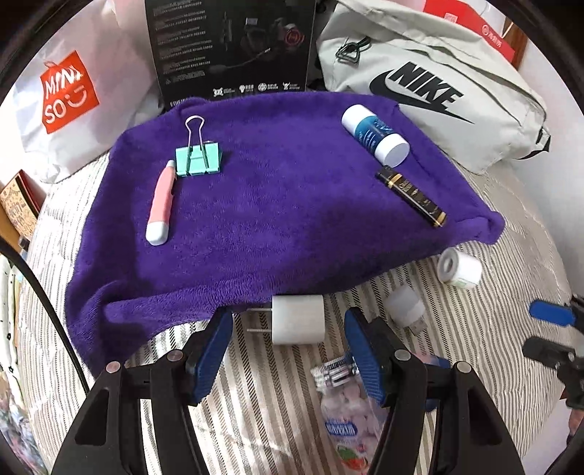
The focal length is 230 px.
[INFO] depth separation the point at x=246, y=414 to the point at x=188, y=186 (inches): 3
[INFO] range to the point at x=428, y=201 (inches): 7
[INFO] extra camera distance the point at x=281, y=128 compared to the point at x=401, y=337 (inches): 3
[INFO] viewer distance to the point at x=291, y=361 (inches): 5
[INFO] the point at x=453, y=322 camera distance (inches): 5
